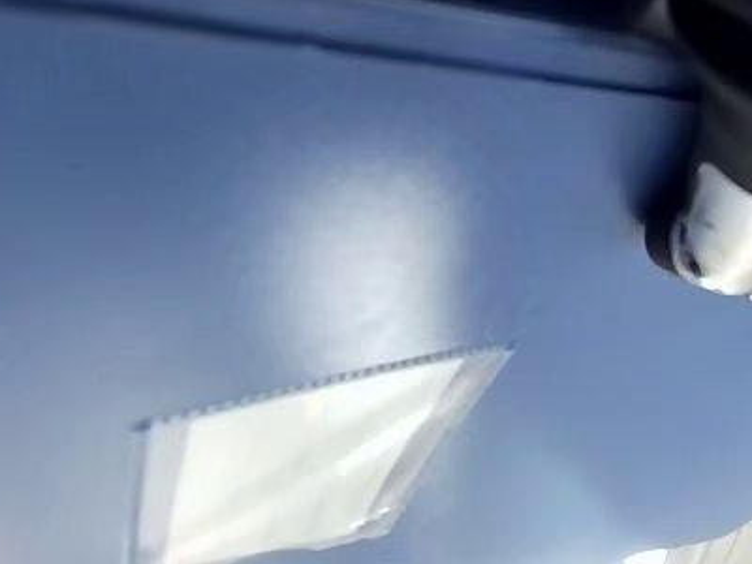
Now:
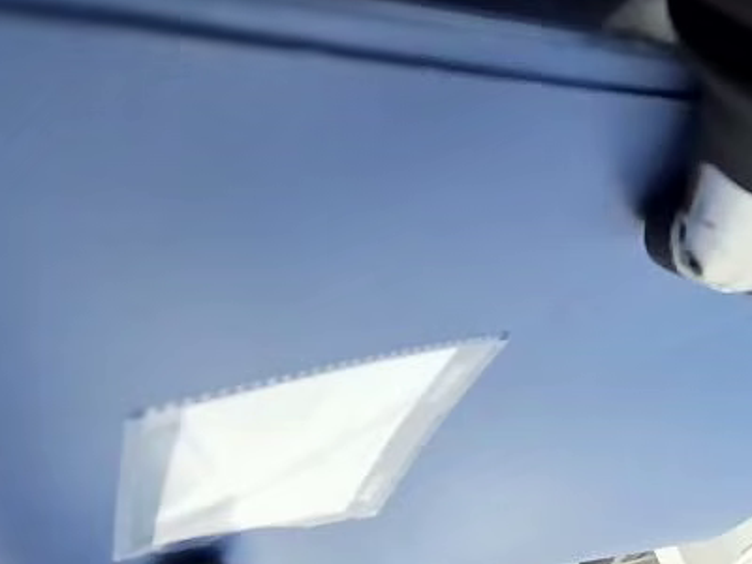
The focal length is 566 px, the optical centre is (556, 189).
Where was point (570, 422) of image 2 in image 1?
out of view
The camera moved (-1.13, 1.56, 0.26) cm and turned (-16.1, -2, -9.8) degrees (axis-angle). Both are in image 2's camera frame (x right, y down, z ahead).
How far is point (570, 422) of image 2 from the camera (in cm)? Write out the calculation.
Match in image 1: out of view, so can't triangulate
Estimated depth: about 12.3 cm
